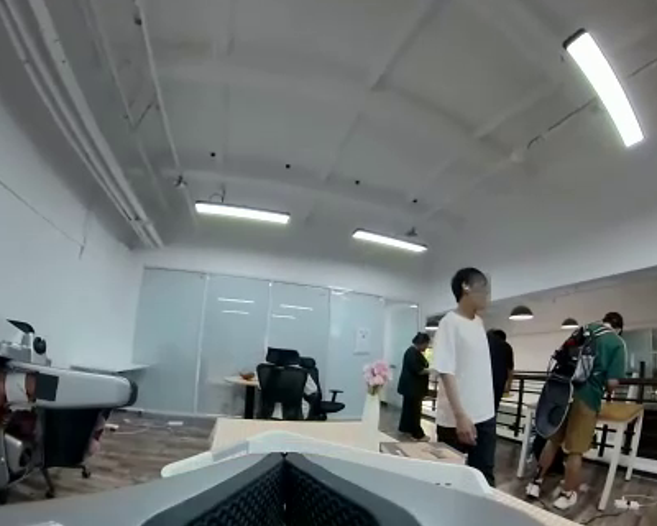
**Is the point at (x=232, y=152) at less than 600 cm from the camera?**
Yes.

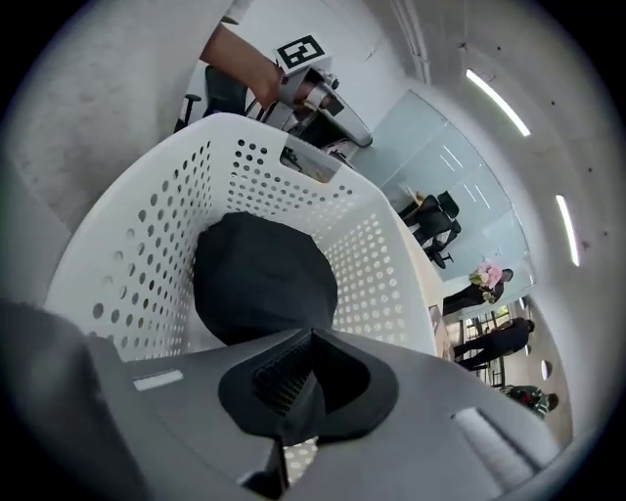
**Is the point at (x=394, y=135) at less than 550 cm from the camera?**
Yes.

